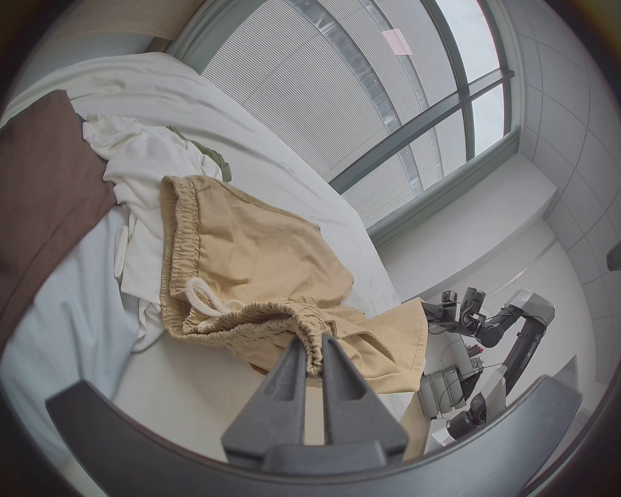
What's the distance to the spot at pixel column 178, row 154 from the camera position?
The spot at pixel column 178, row 154 is at a depth of 180 mm.
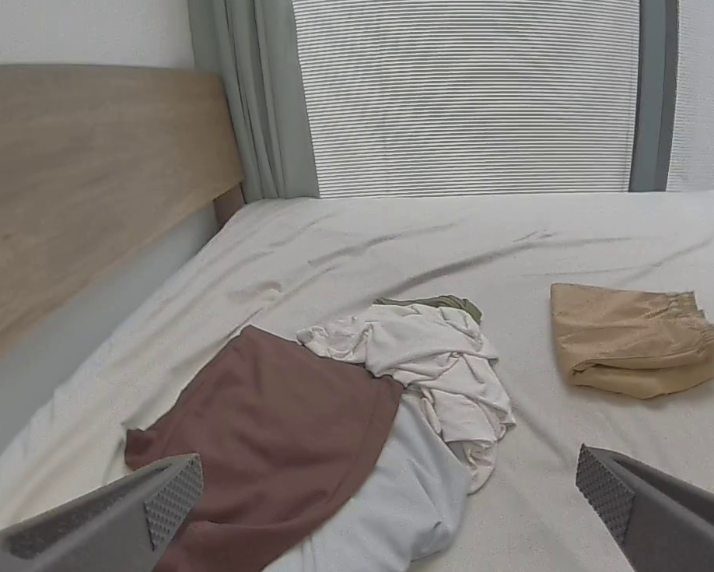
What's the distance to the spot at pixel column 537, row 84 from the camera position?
The spot at pixel column 537, row 84 is at a depth of 1296 mm.
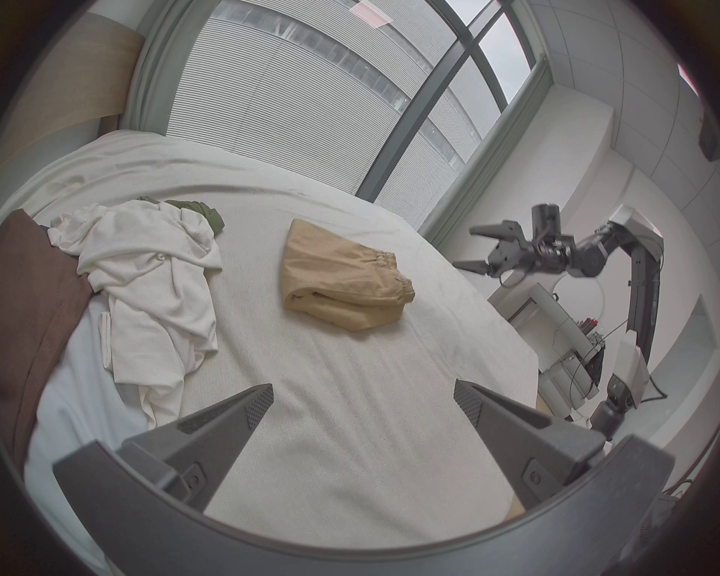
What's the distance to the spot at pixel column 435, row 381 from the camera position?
The spot at pixel column 435, row 381 is at a depth of 298 mm.
